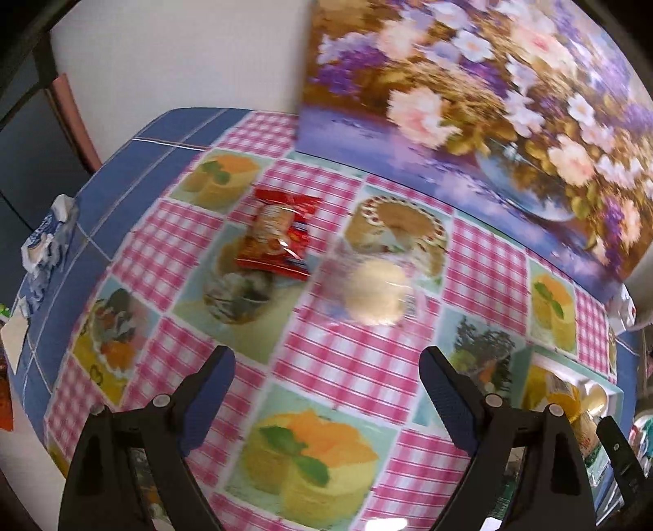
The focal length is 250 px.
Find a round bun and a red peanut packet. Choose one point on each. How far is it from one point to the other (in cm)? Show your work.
Round bun: at (377, 286), depth ≈ 19.1 cm
Red peanut packet: at (275, 244), depth ≈ 21.7 cm
Offset in the image plane ≈ 9.2 cm
Depth offset = 21.7 − 19.1 = 2.6 cm
Straight-line distance = √(offset in the image plane² + depth offset²) = √(9.2² + 2.6²) = 9.6 cm
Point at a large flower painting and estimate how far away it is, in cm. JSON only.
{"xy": [420, 81], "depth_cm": 19.9}
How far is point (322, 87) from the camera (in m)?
0.246
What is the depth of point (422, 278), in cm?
24.2
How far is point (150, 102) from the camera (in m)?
0.435
